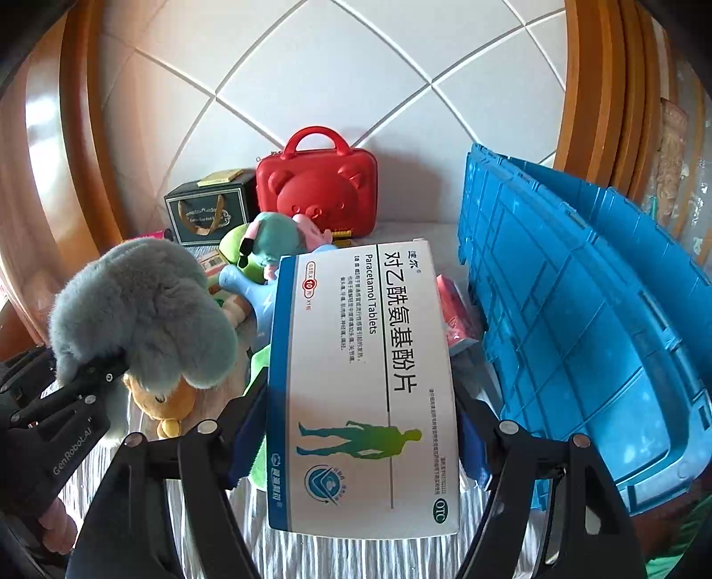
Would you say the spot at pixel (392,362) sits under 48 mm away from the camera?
No

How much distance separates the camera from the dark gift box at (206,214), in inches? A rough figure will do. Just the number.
26

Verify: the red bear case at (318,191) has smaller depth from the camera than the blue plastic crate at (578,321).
No

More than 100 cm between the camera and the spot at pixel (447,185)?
No

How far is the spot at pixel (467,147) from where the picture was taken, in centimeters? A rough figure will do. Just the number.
67

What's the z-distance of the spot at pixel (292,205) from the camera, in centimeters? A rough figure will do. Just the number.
61

